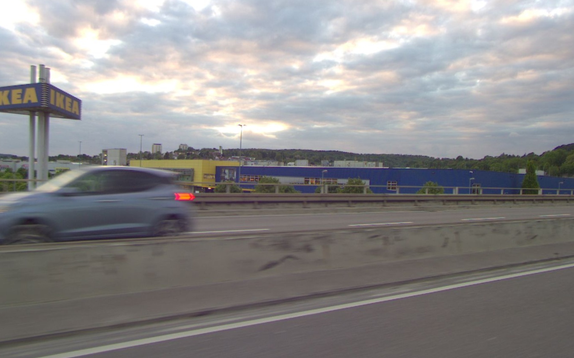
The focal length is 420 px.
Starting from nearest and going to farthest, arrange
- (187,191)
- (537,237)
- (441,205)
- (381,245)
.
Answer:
(381,245)
(187,191)
(537,237)
(441,205)

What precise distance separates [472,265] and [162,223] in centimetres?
572

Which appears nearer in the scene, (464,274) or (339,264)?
(339,264)

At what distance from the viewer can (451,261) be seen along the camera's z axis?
7.95 m

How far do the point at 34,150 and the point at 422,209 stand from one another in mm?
54823

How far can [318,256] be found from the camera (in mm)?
6532

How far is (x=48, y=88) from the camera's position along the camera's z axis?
174 feet

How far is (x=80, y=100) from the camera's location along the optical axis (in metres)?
64.2

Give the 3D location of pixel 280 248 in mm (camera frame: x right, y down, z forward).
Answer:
(-102, 984, 6159)

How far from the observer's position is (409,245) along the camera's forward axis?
7.80 metres

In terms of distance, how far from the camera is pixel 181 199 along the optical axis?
794 cm

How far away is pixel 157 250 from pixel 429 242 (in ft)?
17.3

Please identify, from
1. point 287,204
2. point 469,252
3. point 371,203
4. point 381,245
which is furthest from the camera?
point 371,203

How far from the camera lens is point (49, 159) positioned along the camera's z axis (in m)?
57.7

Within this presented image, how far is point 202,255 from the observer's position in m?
5.41

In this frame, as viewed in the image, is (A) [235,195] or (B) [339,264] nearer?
(B) [339,264]

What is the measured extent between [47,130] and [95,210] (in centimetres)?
5942

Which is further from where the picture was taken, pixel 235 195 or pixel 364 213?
pixel 364 213

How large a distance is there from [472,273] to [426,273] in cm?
106

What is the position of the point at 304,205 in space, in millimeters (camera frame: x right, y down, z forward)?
(728, 1113, 18378)

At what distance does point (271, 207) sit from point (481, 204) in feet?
49.9

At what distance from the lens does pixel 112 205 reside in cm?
714

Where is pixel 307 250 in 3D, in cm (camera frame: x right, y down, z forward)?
(30, 105, 642)
